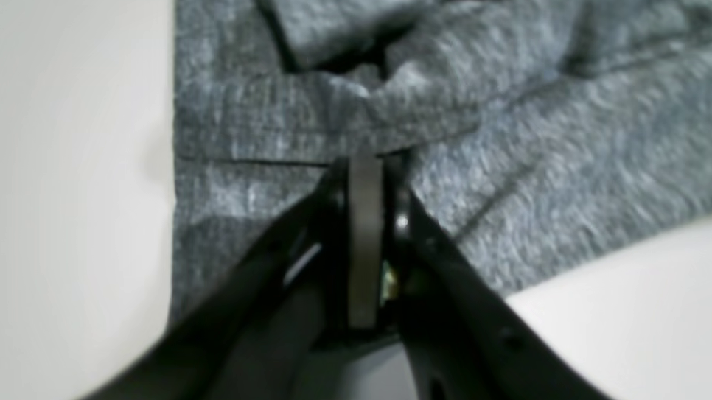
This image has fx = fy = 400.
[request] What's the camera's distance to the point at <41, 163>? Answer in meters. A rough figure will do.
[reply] Around 0.14 m.
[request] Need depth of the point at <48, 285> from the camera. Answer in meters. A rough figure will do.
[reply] Roughly 0.13 m from the viewpoint.
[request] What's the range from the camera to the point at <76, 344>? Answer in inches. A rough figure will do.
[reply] About 5 in from the camera.
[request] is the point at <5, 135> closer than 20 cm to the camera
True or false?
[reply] True.
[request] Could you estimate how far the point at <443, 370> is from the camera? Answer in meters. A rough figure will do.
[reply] Depth: 0.07 m.
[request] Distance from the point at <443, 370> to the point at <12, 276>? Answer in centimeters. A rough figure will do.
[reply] About 14 cm apart.
